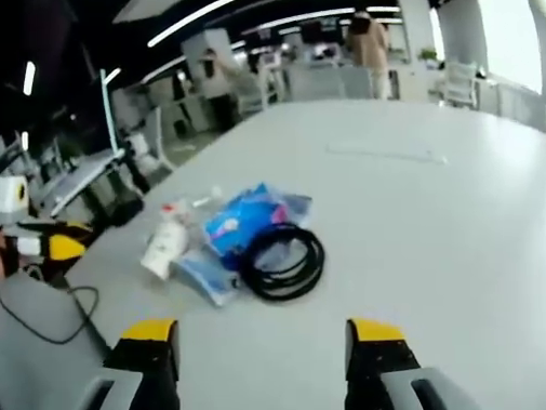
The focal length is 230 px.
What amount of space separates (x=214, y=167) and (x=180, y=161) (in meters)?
2.62

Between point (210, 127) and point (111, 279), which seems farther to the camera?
point (210, 127)

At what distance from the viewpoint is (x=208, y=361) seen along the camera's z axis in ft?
0.65

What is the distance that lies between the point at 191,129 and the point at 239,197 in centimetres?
412.0

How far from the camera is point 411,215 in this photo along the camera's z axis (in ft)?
1.01

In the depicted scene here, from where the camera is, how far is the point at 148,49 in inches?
131.48

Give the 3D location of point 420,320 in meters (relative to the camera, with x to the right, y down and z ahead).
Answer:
(0.159, 0.118, 0.184)

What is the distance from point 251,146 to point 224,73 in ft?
9.61

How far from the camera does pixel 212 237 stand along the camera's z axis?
0.32 meters

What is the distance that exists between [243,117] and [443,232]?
3150 millimetres

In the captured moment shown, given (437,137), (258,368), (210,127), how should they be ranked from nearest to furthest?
(258,368) < (437,137) < (210,127)

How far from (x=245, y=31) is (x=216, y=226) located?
3969 millimetres

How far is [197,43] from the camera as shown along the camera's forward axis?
3.23 m

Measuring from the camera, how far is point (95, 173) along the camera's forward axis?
446mm

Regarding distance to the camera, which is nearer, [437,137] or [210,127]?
[437,137]

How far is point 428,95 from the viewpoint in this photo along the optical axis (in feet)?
7.50

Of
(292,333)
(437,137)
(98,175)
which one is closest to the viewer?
(292,333)

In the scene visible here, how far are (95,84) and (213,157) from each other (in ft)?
1.43

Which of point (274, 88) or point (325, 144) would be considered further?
point (274, 88)

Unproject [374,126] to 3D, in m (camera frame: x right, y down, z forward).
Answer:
(0.313, -0.243, 0.626)

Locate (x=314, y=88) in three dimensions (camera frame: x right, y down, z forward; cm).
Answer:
(22.4, -61.4, 108.6)

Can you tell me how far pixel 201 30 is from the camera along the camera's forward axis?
3.14 meters

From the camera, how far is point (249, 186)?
480mm
